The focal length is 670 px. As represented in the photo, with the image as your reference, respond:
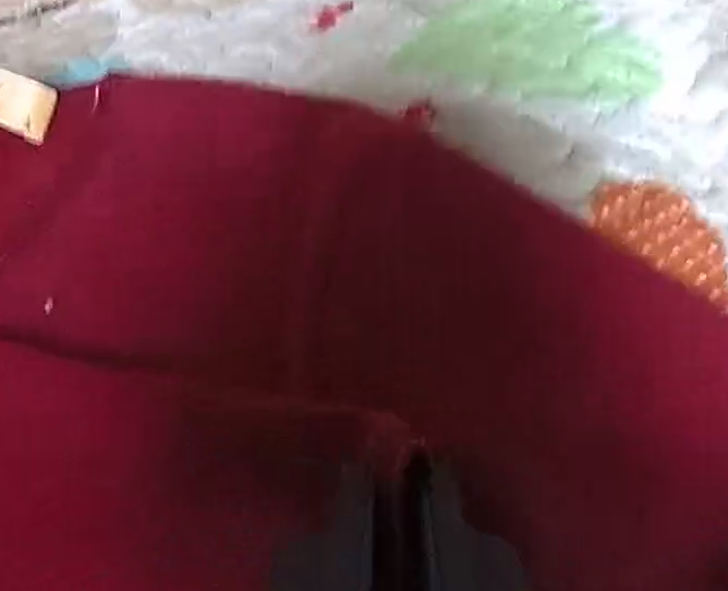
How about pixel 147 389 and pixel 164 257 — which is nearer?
pixel 147 389

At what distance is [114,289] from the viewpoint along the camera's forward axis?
0.169 metres

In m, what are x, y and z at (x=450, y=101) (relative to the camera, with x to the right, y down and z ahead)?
(0.028, -0.062, 0.209)

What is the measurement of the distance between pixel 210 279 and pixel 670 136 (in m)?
0.144

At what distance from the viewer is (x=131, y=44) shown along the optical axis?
0.837 ft

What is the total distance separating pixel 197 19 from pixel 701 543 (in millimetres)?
260

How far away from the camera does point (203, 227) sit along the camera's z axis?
0.177 m

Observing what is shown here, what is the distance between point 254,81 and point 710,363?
0.574 feet

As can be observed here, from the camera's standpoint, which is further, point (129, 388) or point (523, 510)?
point (129, 388)

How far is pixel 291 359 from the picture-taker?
15.0cm

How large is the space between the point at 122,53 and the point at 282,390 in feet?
0.591

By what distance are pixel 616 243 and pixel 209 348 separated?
107 millimetres

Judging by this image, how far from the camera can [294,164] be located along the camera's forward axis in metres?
0.184

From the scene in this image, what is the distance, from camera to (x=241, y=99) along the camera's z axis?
0.672 ft

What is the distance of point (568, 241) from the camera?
158mm

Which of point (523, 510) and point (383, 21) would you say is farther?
point (383, 21)

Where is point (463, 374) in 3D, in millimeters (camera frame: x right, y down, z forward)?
(21, 17, 143)

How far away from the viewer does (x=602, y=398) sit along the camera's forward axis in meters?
0.135

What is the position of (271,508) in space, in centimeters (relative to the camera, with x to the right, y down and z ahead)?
(-1.8, 4.0, 12.2)

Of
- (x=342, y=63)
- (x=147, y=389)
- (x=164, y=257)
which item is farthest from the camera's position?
(x=342, y=63)

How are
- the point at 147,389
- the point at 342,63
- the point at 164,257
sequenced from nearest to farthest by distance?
the point at 147,389, the point at 164,257, the point at 342,63

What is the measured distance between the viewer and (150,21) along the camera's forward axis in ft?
0.869

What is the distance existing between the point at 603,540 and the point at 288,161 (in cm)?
12.7
